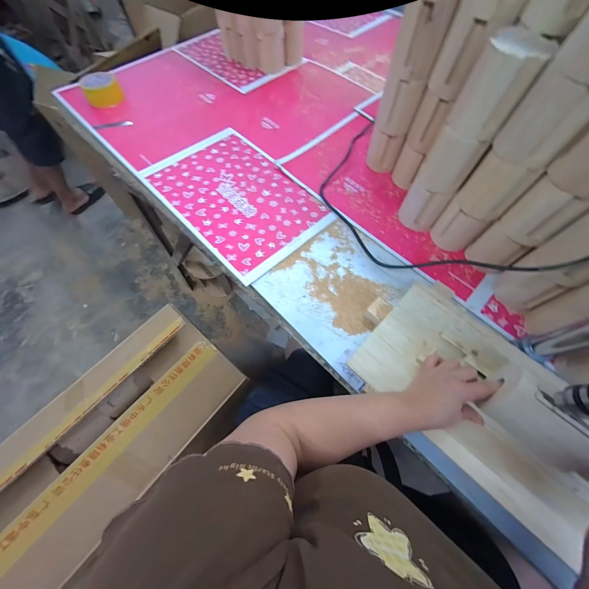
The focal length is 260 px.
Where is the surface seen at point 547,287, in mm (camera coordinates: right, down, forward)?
(393, -11, 400)

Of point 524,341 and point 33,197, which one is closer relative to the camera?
point 524,341

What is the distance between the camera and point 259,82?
2.633 feet

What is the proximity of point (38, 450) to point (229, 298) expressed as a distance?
0.842 meters

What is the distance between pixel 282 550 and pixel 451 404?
0.270 meters

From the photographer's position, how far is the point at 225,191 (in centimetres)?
59.7

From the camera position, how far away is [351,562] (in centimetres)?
14.1

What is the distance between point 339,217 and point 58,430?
64.4 cm

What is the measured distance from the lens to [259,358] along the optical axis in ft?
3.678

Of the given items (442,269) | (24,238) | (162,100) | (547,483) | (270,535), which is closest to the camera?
(270,535)

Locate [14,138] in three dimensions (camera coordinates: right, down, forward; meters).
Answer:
(-1.241, -0.692, 1.139)

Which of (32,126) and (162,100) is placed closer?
(162,100)

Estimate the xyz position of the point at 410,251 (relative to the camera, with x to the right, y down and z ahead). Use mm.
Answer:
(238, -87, 529)

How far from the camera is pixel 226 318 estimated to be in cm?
119.2

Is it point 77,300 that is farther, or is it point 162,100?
point 77,300

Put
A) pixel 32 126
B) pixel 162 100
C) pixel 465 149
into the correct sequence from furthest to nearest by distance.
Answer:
1. pixel 32 126
2. pixel 162 100
3. pixel 465 149

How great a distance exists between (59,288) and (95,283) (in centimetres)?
18.1

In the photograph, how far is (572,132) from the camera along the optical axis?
0.313 m

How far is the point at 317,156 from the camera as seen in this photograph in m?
0.654

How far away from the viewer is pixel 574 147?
31.9 centimetres

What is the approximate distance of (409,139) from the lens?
53.8 centimetres

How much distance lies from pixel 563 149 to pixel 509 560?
57.8cm

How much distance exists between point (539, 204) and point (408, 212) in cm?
21.0
